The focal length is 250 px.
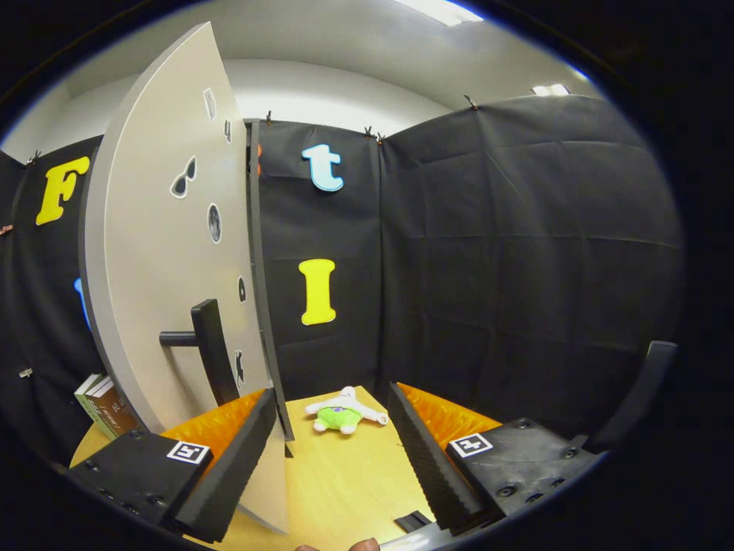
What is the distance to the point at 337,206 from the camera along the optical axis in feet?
3.81

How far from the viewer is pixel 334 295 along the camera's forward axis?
1201 millimetres

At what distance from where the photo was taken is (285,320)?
1.09m

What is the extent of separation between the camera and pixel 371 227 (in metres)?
1.27

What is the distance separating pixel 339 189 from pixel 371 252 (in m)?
0.40

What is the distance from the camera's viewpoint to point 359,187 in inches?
47.79

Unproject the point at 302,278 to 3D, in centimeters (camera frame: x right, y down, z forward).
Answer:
(-29.3, 1.3, 111.4)

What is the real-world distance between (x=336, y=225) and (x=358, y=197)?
214 mm

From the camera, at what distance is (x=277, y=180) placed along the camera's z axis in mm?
1008

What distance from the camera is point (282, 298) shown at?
1.08 metres

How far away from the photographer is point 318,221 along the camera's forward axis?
3.690 feet

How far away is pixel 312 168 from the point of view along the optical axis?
1078 millimetres

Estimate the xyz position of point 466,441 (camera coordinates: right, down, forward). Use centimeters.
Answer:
(4.4, 7.4, 7.3)

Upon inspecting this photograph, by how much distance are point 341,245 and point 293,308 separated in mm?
412

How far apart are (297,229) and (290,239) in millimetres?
59

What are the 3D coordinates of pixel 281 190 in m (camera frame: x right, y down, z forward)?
(-0.369, -0.447, 1.023)

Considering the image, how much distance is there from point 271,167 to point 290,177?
0.347ft
